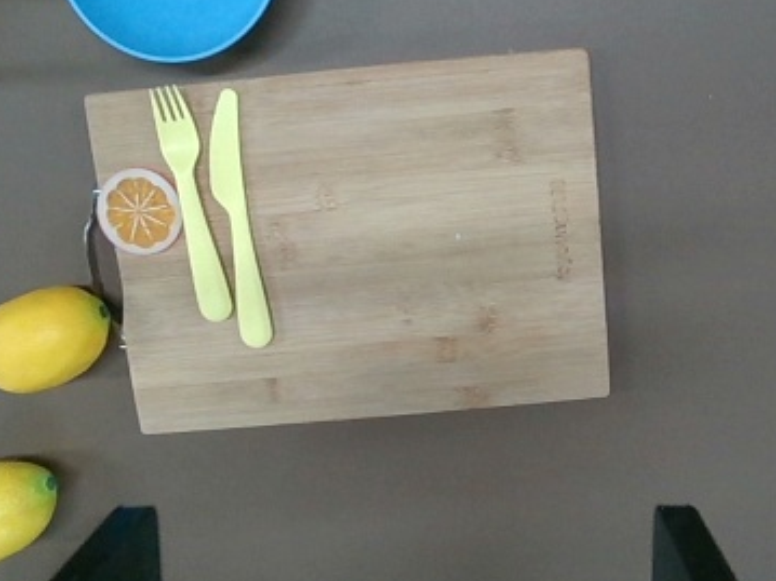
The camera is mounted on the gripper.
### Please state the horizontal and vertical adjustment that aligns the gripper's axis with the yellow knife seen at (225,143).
5.7 inches to the left, then 2.8 inches up

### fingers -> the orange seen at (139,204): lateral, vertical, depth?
8.0 inches to the left, then 1.2 inches up, then 15.6 inches forward

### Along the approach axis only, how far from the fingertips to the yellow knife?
15.5 inches

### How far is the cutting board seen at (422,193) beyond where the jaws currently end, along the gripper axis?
15.6 inches

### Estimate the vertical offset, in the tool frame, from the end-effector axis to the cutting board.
1.5 inches up

